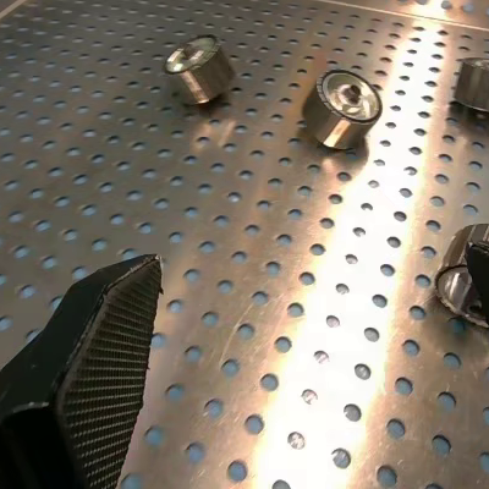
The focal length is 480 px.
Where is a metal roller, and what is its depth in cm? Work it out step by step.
Position in the image: (342, 109)
Edge pixels: (320, 141), (361, 79)
Size in pixels = sqrt((361 - 320)**2 + (141 - 79)**2) = 74 px
True size ~ 4.3 cm
Distance = focal length * true size / size in pixels = 480 * 4.3 / 74 = 27.9 cm
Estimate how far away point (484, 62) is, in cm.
28.0
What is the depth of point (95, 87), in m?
0.311
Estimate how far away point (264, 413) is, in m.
0.188
